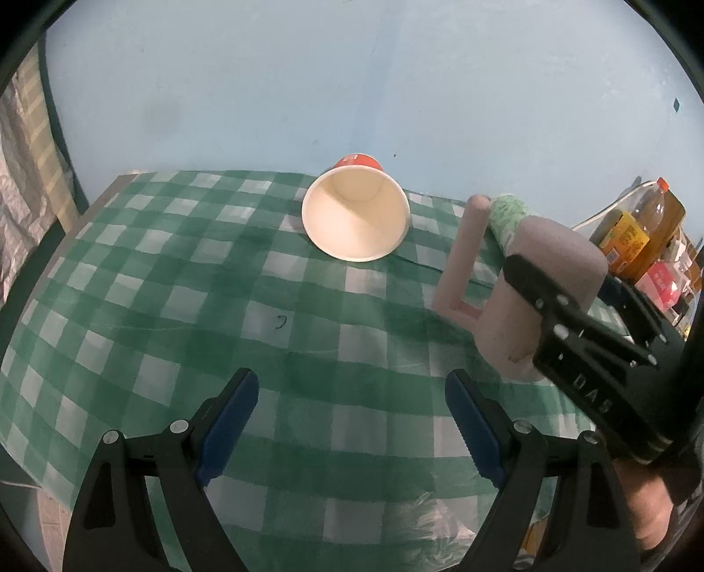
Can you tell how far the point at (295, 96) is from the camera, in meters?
0.243
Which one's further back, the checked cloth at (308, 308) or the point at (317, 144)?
point at (317, 144)
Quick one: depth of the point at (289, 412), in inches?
6.0
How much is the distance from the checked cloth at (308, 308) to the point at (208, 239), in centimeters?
12.1
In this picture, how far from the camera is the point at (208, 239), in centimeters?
22.3
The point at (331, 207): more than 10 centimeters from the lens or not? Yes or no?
yes
